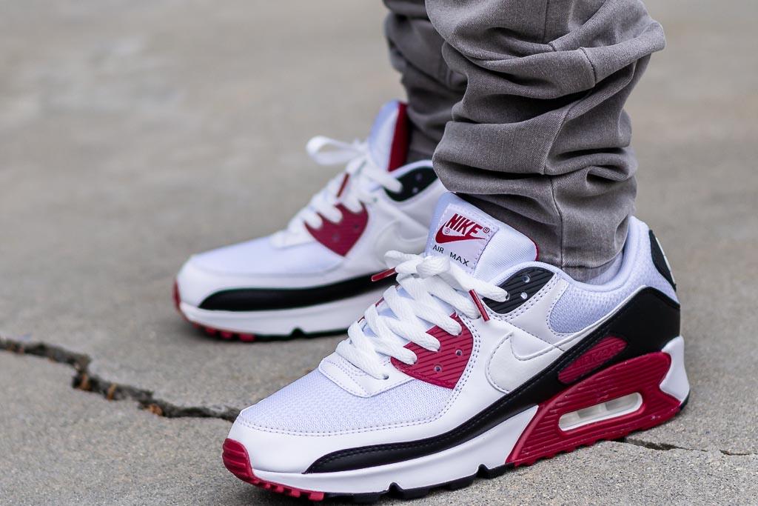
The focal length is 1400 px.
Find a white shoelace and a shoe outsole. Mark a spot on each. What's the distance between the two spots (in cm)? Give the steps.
White shoelace: pixel (415, 312), depth ≈ 77.9 cm
Shoe outsole: pixel (246, 335), depth ≈ 98.2 cm
Difference in the image plane ≈ 11.6 cm
Depth difference = 98.2 − 77.9 = 20.3 cm
Distance = √(difference in the image plane² + depth difference²) = √(11.6² + 20.3²) = 23.4 cm
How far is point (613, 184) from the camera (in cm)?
79.9
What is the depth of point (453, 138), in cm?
79.5
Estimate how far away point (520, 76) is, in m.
0.754
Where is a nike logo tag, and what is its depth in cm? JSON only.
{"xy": [463, 235], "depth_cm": 78.7}
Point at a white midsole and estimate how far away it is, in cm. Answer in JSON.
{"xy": [448, 457], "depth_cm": 76.1}
